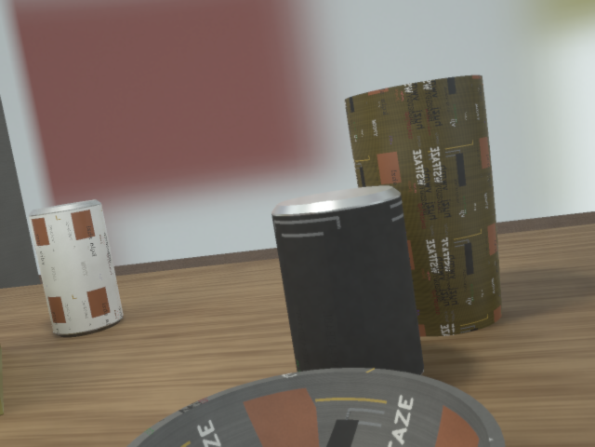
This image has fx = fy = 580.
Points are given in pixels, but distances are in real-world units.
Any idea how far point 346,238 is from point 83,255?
12.9 in

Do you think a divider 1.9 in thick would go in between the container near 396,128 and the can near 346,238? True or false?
false

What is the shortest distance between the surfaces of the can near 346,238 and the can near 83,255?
10.4 in

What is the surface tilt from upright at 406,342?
0 deg

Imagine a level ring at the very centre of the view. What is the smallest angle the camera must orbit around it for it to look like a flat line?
7 deg

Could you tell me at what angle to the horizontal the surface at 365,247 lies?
90 deg

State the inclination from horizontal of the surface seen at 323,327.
90 deg

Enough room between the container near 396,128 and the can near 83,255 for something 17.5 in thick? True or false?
false

